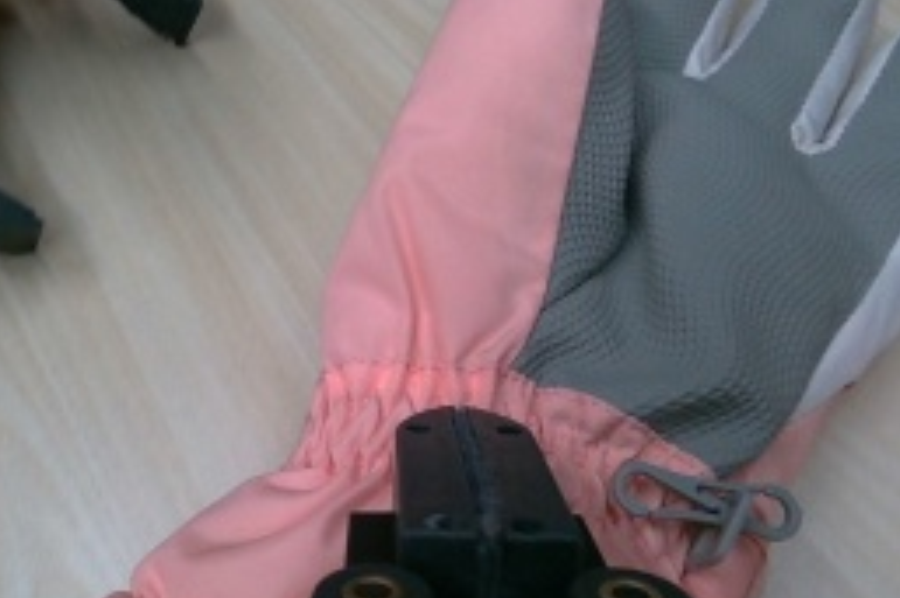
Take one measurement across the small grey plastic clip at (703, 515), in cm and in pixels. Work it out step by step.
Physical size ≈ 1.4 cm
Opposite edges: (695, 569), (710, 479)
Apparent size = √((710 - 695)² + (569 - 479)²) = 91 px
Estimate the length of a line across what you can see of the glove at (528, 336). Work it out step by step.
Physical size ≈ 9.5 cm
Opposite edges: (350, 232), (776, 481)
Apparent size = √((776 - 350)² + (481 - 232)²) = 493 px
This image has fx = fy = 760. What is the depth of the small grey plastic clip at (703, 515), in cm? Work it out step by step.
Distance from the camera = focal length · physical size / apparent size = 760 · 1.4 / 91 = 11.7 cm
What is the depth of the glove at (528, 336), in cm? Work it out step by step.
Distance from the camera = focal length · physical size / apparent size = 760 · 9.5 / 493 = 14.6 cm
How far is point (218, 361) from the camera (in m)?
0.180
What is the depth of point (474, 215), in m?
0.153
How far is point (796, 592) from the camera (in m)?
0.135
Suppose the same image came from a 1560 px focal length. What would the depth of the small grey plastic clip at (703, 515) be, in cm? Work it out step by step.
Distance from the camera = focal length · physical size / apparent size = 1560 · 1.4 / 91 = 24.0 cm
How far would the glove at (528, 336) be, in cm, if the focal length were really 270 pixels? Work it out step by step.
Distance from the camera = focal length · physical size / apparent size = 270 · 9.5 / 493 = 5.2 cm
